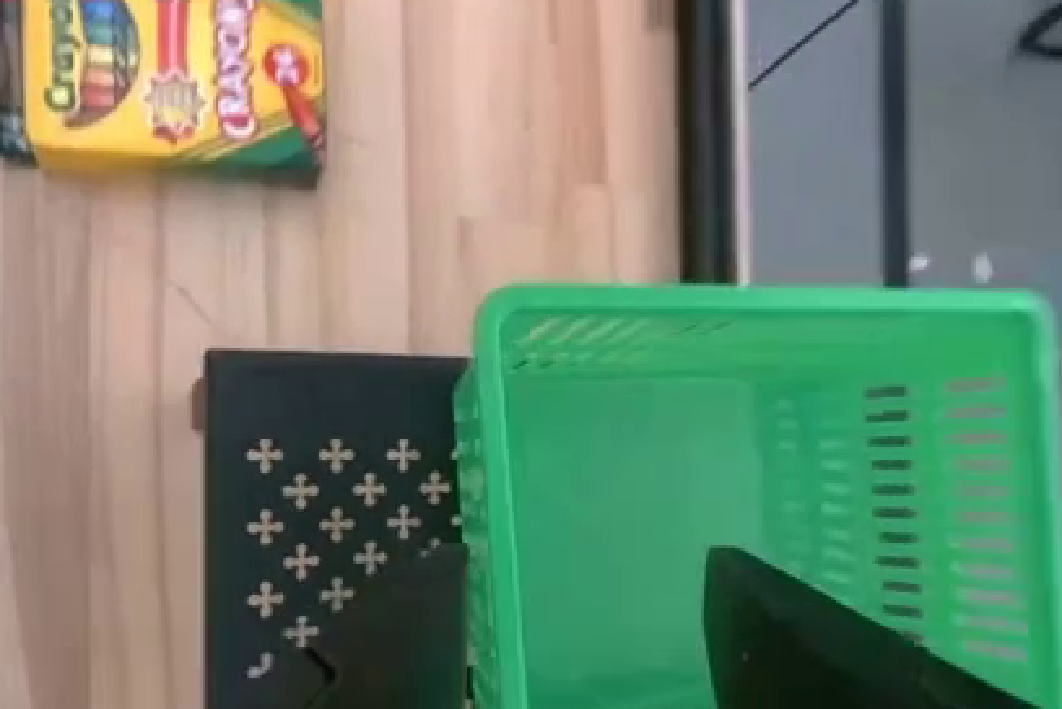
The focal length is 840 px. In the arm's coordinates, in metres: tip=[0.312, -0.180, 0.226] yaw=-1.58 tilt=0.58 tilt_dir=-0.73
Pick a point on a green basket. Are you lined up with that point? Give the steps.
Green basket: pixel (816, 427)
Where the gripper would land: (490, 553)
Gap right in the image ≈ 0.125 m
Gap up in the image ≈ 0.029 m
Image right, in the arm's axes = (cos(yaw), sin(yaw)) = (cos(-1.58), sin(-1.58)) = (-0.009, -1.000)
Image up, in the arm's axes = (-sin(yaw), cos(yaw)) = (1.000, -0.009)
Move = gap right × image right + gap up × image up = 0.125 × (-0.009, -1.000) + 0.029 × (1.000, -0.009) = (0.028, -0.125) m
New position = tip + move = (0.312, -0.180) + (0.028, -0.125) = (0.340, -0.305) m
Length of the move = √(0.028² + (-0.125)²) = 0.128 m
Lined up (within 0.02 m)? 0.128 ≥ 0.02, so no
